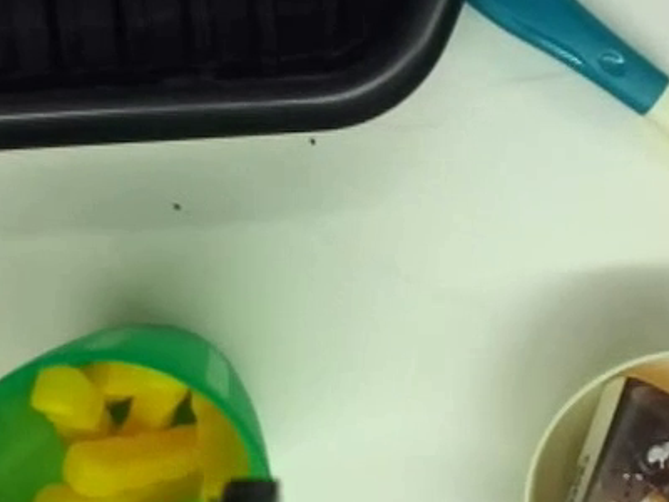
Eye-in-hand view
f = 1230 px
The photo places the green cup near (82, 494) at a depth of 31.0 cm.
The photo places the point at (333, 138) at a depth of 33.3 cm.
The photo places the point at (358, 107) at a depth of 30.7 cm.
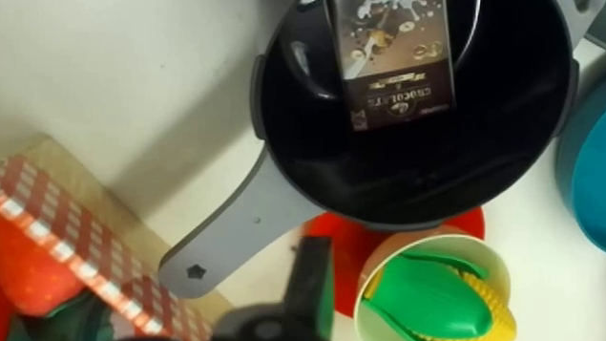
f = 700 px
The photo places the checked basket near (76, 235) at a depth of 25.3 cm.
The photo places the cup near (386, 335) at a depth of 34.8 cm.
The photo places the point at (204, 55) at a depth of 31.9 cm.
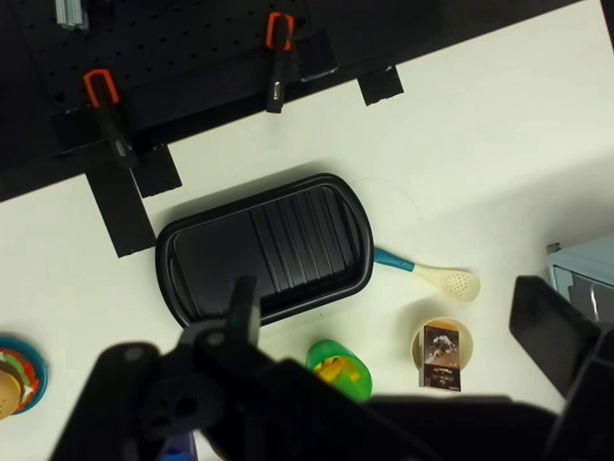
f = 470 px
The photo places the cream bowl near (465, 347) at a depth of 60.3 cm.
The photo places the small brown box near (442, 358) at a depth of 57.6 cm.
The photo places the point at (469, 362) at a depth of 60.3 cm.
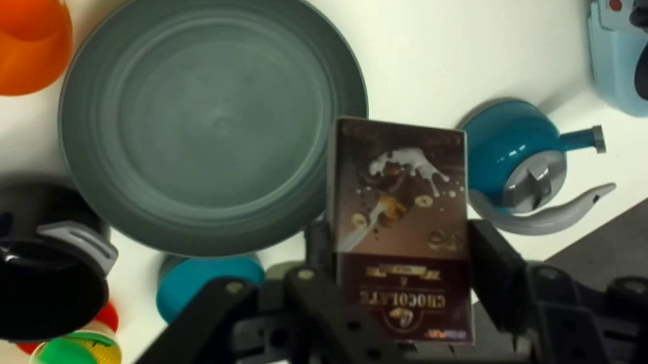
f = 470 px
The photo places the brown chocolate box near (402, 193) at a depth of 15.3 cm.
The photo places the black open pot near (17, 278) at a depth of 41.3 cm.
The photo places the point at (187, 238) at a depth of 44.3 cm.
